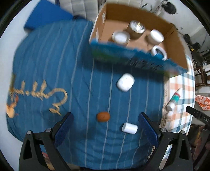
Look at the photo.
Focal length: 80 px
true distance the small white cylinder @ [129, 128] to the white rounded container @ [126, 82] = 15 centimeters
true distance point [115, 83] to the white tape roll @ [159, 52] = 22 centimeters
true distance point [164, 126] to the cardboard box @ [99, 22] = 49 centimeters
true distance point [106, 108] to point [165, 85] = 26 centimeters
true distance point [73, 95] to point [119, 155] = 30 centimeters
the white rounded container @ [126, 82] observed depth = 25 centimeters
